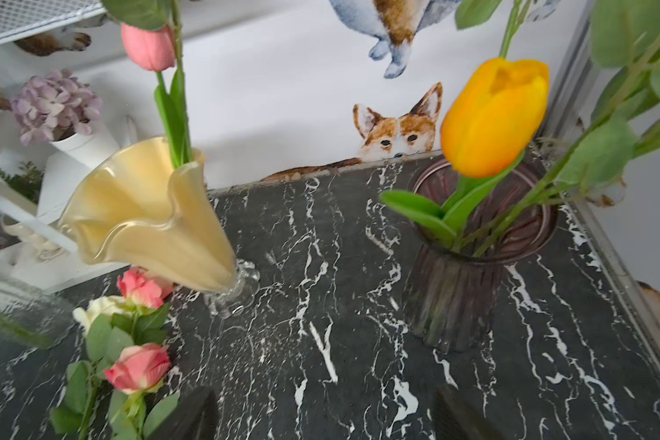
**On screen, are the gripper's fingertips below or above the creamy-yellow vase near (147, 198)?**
below

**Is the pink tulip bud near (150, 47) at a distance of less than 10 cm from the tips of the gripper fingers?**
no

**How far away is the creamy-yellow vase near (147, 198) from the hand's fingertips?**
0.348 m

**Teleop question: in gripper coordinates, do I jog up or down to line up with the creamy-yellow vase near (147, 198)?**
down

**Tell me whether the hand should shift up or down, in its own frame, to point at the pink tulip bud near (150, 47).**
up

